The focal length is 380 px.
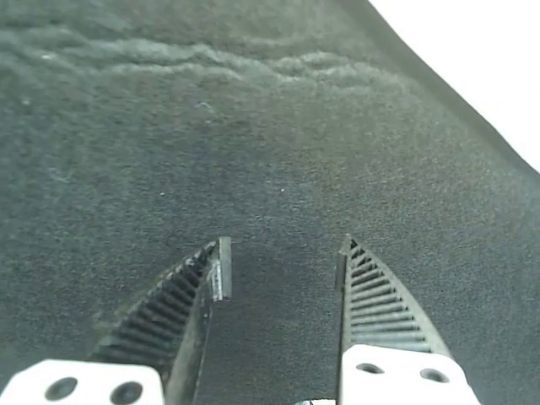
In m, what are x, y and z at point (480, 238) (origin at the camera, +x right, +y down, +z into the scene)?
(0.111, 0.021, 0.194)

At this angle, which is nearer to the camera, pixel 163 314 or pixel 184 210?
pixel 163 314

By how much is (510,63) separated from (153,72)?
0.144 m

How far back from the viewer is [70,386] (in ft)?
0.232

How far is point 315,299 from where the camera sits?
0.636ft

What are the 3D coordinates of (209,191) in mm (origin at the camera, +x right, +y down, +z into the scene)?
(-22, -2, 166)

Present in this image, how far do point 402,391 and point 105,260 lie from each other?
141 millimetres

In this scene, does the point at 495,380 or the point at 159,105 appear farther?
the point at 495,380

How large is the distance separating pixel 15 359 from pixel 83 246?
74 mm

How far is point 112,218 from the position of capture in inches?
6.52

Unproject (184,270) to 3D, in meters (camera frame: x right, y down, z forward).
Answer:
(-0.022, 0.022, 0.112)

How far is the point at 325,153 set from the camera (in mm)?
168

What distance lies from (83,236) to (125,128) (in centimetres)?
5.4

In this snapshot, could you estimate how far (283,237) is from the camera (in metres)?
0.179

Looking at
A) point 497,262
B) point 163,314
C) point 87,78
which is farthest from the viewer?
point 497,262

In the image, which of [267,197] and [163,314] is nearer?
[163,314]

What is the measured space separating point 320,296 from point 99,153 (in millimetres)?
123

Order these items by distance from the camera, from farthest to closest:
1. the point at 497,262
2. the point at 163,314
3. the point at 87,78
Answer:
the point at 497,262 > the point at 87,78 > the point at 163,314

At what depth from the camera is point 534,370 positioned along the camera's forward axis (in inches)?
8.65

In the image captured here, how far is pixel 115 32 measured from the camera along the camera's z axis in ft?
0.434

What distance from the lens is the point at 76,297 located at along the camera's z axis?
0.591 ft

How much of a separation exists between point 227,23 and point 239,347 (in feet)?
0.501

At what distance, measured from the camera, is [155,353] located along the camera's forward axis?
0.271ft
